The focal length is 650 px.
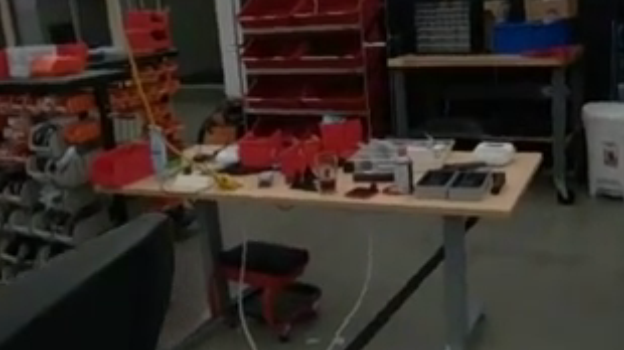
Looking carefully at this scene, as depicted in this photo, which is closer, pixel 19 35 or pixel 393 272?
pixel 393 272

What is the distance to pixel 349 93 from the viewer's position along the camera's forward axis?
5471 mm

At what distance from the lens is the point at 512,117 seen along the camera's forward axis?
4.94 m

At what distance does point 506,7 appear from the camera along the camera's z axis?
4.87 metres

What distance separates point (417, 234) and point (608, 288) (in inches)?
50.95

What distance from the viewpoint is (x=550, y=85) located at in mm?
4505

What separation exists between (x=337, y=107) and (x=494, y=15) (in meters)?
1.48

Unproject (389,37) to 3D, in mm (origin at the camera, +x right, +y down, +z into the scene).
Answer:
(648, -1143, 5314)

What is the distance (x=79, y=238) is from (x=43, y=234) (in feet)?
0.73

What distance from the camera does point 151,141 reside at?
9.929ft

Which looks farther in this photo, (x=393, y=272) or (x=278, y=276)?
(x=393, y=272)

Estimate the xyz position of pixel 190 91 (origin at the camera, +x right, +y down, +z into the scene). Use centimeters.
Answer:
(-123.0, -86.1, 673.1)

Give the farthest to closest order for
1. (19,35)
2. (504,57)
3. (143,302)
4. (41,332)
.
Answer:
(19,35) → (504,57) → (143,302) → (41,332)

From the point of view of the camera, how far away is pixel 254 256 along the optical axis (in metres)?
3.24

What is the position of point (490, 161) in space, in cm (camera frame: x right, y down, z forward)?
(73.1, -5.4, 262.1)

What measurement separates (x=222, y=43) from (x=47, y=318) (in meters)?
6.73

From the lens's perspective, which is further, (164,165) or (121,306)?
(164,165)

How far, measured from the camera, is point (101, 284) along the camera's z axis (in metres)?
0.08

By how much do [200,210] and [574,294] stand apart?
1908 mm

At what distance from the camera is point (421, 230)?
4225 mm

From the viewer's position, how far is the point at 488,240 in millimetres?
3967

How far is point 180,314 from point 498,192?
1.84 metres

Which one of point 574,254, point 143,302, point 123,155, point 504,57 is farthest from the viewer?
point 504,57
